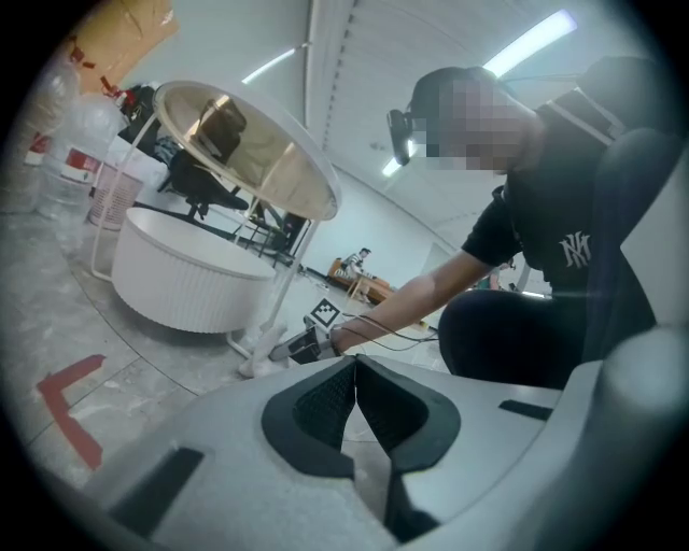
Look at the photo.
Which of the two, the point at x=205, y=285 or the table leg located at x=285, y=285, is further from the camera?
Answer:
table leg located at x=285, y=285
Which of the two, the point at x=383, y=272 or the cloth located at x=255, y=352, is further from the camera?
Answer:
point at x=383, y=272
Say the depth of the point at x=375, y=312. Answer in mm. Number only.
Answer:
394
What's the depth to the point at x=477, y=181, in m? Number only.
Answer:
2.363
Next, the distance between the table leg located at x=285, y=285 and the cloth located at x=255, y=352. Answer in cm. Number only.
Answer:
16.6
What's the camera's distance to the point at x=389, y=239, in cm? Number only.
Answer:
450.7
